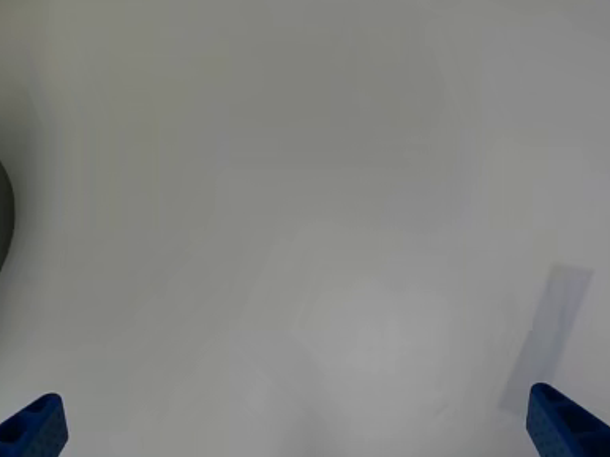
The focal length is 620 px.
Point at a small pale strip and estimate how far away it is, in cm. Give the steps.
Position in the image: (553, 332)
Edges: (515, 415), (574, 266)
Size in pixels = √((574 − 515)² + (415 − 266)²) = 160 px
True size ≈ 8.5 cm
Depth = focal length × true size / size in pixels = 620 × 8.5 / 160 = 32.9 cm
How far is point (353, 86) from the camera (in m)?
0.393
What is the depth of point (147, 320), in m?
0.375
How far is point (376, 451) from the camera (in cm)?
32.4
